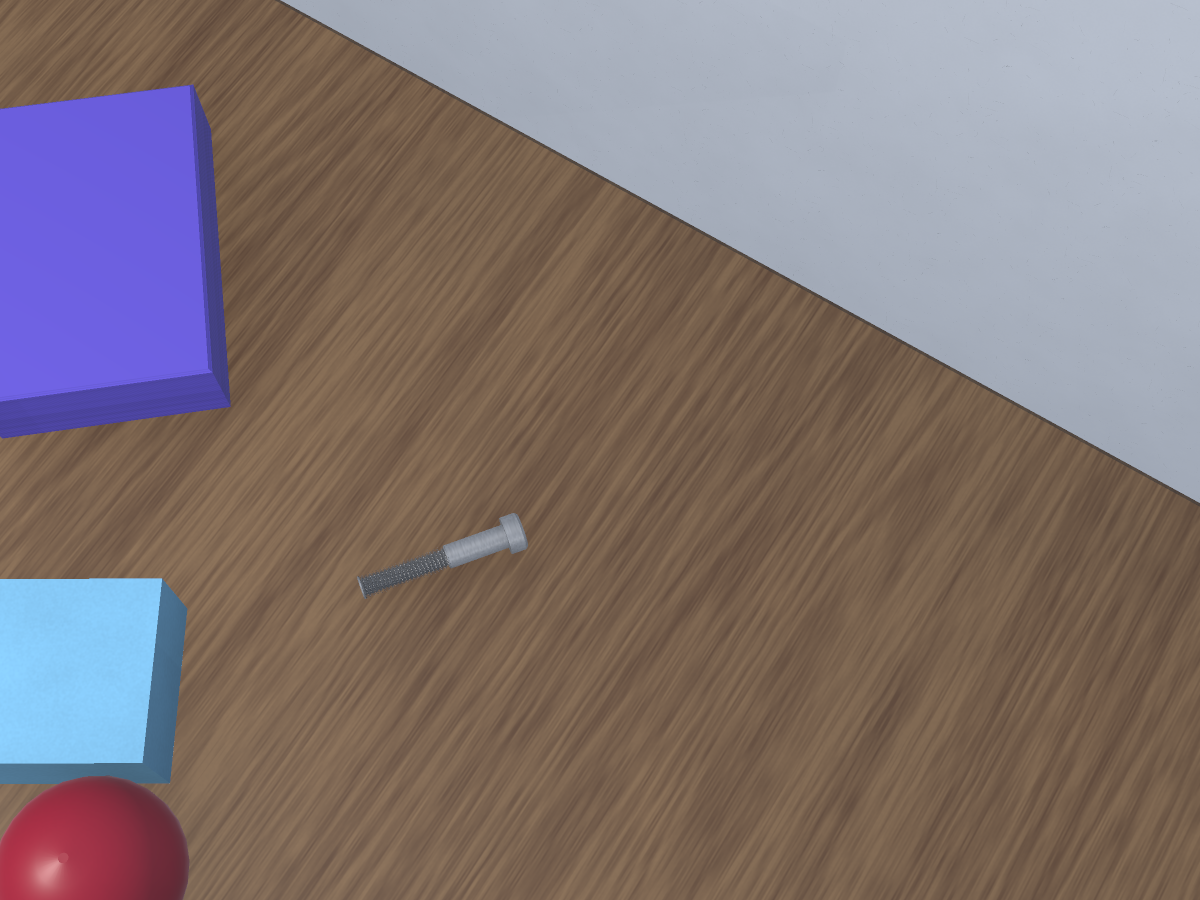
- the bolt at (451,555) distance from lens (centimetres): 37.1
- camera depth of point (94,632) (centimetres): 34.6
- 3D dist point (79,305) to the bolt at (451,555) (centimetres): 11.0
